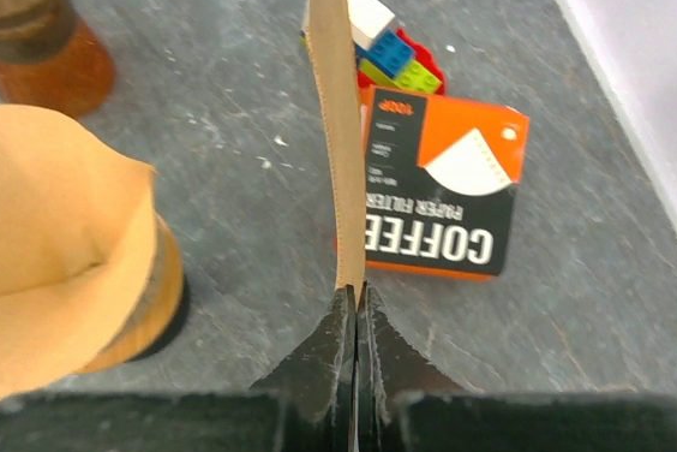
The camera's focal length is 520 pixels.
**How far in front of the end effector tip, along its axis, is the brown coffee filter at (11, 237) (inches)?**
approximately 2.5 inches

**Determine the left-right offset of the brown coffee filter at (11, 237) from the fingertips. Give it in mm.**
left by 155 millimetres

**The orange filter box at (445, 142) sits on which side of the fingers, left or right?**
right

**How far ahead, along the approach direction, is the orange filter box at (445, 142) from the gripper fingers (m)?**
approximately 0.237 metres

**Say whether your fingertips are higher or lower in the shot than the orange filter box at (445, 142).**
lower

